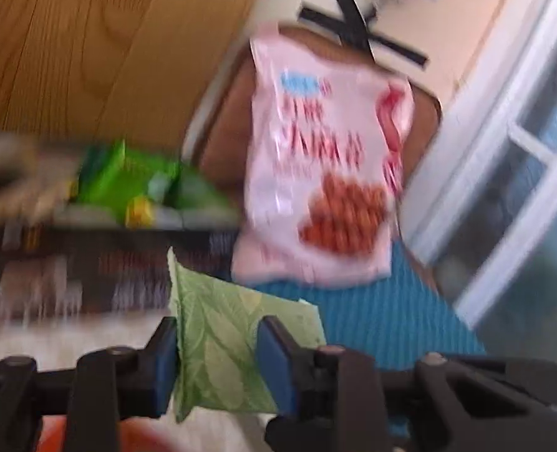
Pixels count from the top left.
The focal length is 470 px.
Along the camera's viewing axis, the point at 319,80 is 0.416m out.
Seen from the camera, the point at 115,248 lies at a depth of 0.278m.
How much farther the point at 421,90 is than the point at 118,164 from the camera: 0.217m.
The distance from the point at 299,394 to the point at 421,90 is 0.560m.
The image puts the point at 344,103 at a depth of 0.435m.
